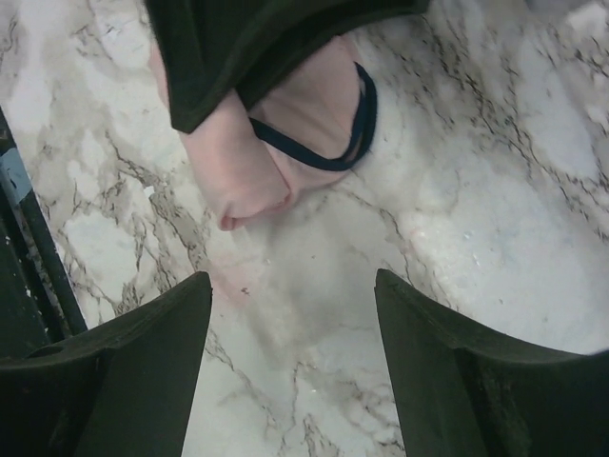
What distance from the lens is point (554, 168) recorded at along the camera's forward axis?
187 millimetres

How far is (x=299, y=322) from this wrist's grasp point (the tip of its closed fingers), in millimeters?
71

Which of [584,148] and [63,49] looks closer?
[584,148]

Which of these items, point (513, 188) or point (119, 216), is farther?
point (119, 216)

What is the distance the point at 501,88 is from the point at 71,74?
24.3 cm

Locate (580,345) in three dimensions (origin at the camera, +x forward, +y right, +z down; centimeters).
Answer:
(19.2, 14.2, 6.0)

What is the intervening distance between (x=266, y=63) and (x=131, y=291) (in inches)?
6.07

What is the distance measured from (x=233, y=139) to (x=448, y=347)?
137mm

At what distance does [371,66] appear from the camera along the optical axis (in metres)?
0.196

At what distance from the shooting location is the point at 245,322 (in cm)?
21.7

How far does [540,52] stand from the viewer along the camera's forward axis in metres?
0.184

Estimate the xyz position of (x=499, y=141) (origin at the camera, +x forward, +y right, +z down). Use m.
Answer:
(0.190, 0.098, -0.046)

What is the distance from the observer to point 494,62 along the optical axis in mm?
188

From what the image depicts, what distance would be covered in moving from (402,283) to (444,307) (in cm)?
2.5

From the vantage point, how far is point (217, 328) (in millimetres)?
220

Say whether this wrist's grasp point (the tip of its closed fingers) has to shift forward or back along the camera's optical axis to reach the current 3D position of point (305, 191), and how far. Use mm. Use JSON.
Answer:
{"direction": "forward", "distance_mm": 57}

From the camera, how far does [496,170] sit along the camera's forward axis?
0.191 meters

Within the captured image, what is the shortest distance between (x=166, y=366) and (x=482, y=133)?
0.588 ft

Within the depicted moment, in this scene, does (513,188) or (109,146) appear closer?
(513,188)

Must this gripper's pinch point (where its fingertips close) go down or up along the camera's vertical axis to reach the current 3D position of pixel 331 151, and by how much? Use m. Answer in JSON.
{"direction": "up", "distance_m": 0.061}

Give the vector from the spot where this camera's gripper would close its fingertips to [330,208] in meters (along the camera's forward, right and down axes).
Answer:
(0.056, 0.019, -0.031)

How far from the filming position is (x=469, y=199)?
194 mm

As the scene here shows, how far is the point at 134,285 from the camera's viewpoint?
0.226 meters

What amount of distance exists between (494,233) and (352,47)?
0.404 ft

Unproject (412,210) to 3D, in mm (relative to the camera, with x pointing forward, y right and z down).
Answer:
(199, 56, -10)
